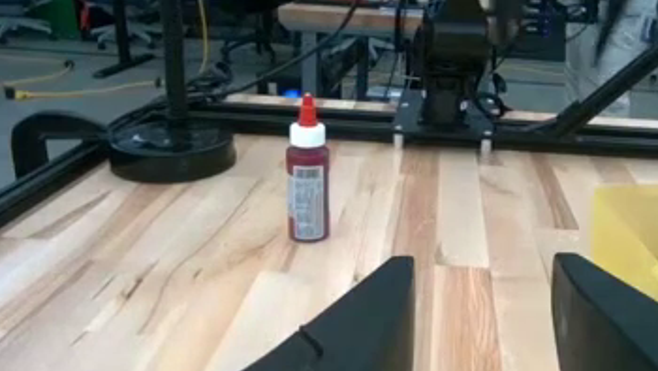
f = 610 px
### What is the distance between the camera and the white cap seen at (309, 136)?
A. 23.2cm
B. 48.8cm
B.

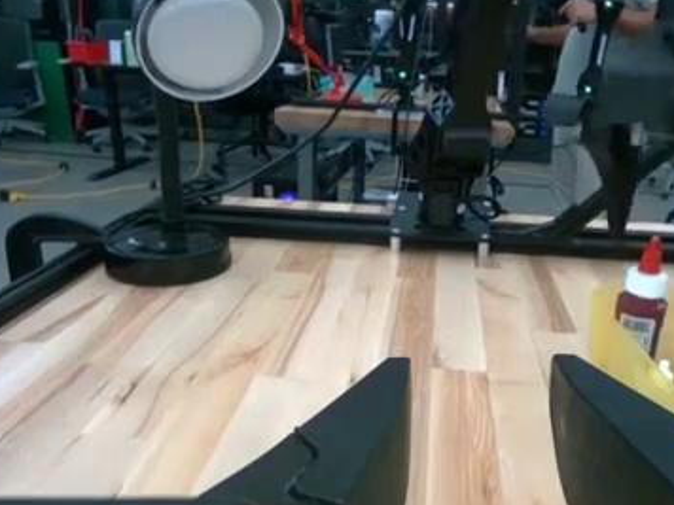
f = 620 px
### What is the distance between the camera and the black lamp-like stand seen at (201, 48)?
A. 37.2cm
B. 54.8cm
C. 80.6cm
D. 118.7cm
B.

